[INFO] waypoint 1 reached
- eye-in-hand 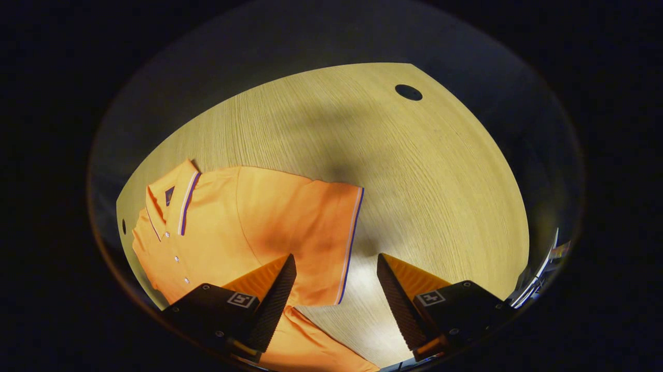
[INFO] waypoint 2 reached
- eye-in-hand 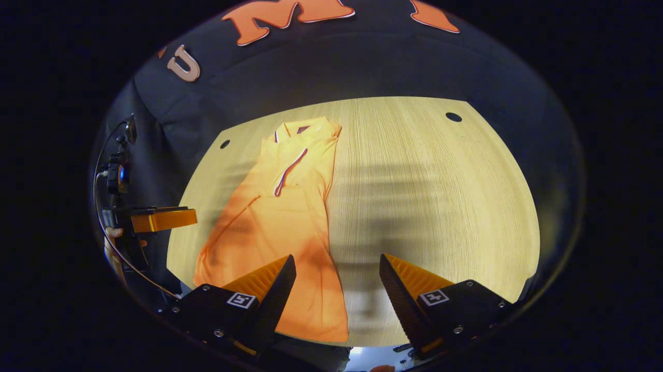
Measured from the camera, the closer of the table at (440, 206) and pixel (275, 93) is the table at (440, 206).
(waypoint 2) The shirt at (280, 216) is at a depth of 12.5 inches.
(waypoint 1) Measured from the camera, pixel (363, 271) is 6.2 inches away.
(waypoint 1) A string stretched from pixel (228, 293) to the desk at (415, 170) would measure 9.2 inches.
